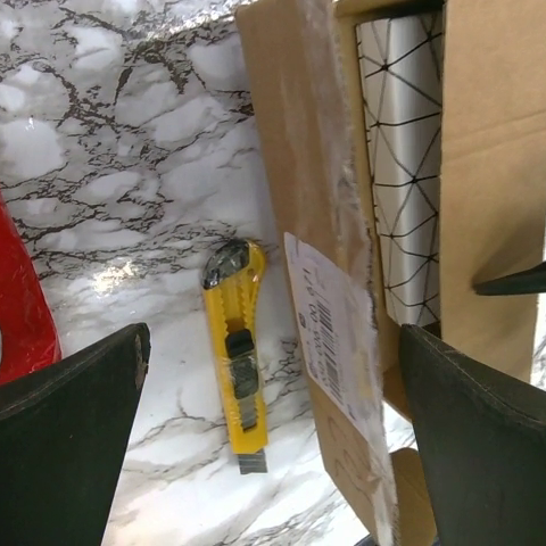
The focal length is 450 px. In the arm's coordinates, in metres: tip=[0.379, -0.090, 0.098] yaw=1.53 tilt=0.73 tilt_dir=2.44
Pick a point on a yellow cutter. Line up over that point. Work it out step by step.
Yellow cutter: at (236, 267)
Where the gripper would land: (201, 273)
Gap right in the picture: about 0.016 m
Gap up in the picture: about 0.001 m
Picture right, in the arm's axes = (cos(yaw), sin(yaw)) = (cos(1.53), sin(1.53)) = (0.041, 0.999)
Picture up, in the arm's axes = (-sin(yaw), cos(yaw)) = (-0.999, 0.041)
Move = gap right * picture right + gap up * picture up = 0.016 * (0.041, 0.999) + 0.001 * (-0.999, 0.041) = (0.000, 0.016) m
New position = tip + move = (0.379, -0.090) + (0.000, 0.016) = (0.379, -0.074) m
Distance to move = sqrt(0.000^2 + 0.016^2) = 0.016 m
Lined up before the move (within 0.02 m)? 0.016 < 0.02, so yes
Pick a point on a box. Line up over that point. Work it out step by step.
Box: at (504, 44)
Where the gripper would land: (201, 273)
Gap right in the picture: about 0.107 m
Gap up in the picture: about 0.096 m
Picture right, in the arm's axes = (cos(yaw), sin(yaw)) = (cos(1.53), sin(1.53)) = (0.041, 0.999)
Picture up, in the arm's axes = (-sin(yaw), cos(yaw)) = (-0.999, 0.041)
Move = gap right * picture right + gap up * picture up = 0.107 * (0.041, 0.999) + 0.096 * (-0.999, 0.041) = (-0.092, 0.111) m
New position = tip + move = (0.379, -0.090) + (-0.092, 0.111) = (0.287, 0.021) m
Distance to move = sqrt((-0.092)^2 + 0.111^2) = 0.144 m
Lined up before the move (within 0.02 m)? 0.144 >= 0.02, so no
